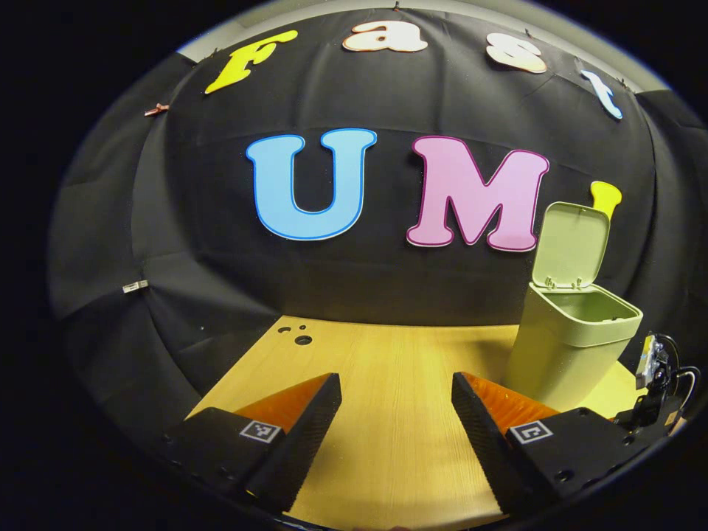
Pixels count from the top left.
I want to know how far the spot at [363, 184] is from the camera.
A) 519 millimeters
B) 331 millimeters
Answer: A
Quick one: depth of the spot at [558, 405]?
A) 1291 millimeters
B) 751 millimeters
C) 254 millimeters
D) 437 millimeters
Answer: C
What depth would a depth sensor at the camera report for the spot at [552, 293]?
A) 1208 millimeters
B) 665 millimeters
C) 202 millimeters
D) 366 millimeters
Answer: D
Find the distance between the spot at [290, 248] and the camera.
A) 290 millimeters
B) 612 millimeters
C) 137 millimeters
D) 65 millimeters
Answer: B
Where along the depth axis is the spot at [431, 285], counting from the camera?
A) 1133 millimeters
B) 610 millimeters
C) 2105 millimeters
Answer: B
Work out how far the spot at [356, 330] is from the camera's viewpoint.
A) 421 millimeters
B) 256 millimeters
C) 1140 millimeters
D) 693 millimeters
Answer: D
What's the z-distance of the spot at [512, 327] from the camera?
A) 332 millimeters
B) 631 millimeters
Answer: B
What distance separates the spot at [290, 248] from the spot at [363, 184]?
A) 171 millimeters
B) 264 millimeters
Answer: B
